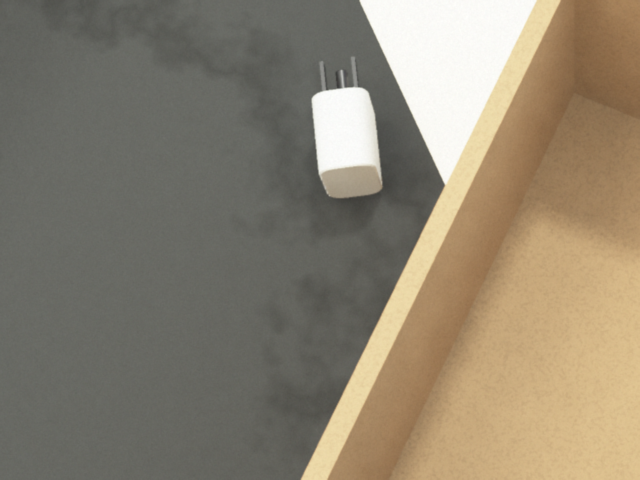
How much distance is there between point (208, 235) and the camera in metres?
0.746

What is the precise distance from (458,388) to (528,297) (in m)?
0.045

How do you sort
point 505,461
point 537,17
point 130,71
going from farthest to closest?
point 130,71, point 505,461, point 537,17

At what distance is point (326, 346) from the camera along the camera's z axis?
2.382ft

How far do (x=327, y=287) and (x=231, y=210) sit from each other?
0.052 meters

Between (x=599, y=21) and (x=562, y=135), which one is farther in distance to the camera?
(x=562, y=135)

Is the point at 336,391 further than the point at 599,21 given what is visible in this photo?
Yes

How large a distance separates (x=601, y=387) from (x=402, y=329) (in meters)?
0.131

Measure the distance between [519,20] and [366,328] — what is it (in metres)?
0.144

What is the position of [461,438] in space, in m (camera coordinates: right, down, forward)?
(0.054, 0.076, 0.706)

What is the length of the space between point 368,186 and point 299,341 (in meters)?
0.067

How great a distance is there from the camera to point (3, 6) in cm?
78.7

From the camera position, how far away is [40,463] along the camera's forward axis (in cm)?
72.8

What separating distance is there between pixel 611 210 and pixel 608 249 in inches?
0.63

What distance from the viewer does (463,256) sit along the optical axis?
2.151 ft

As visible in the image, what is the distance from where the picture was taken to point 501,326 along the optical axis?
71.6 centimetres

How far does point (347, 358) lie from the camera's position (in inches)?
28.49

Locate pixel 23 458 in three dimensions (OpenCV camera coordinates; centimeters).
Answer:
(-11.8, 8.7, 72.9)

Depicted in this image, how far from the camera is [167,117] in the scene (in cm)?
76.3

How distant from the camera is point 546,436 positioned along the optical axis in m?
0.702

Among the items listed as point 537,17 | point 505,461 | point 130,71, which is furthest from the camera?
point 130,71

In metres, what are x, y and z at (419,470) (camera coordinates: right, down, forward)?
(0.038, 0.088, 0.704)
